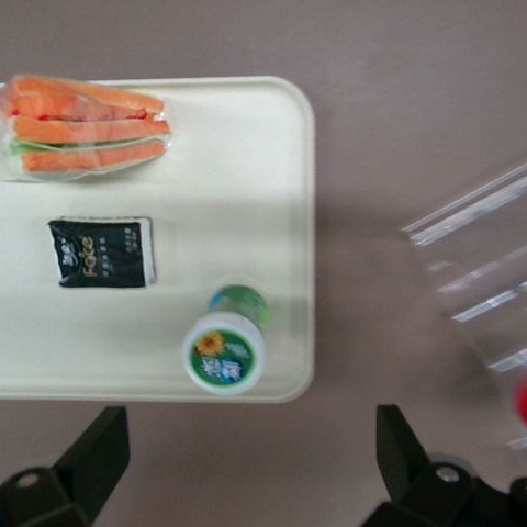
Which half of the frame is the worse place to drop a tool that must not touch the wrapped sandwich, left or right?
A) left B) right
-> A
For a viewer looking at a mirror reflection of this photo, which item sits on the left-hand side, the black packet at pixel x=101, y=251 or the green gum?
A) the green gum B) the black packet
-> A
Should I advise someone starting from the green gum to search to the right in the image for the black packet at pixel x=101, y=251?
A) no B) yes
-> A
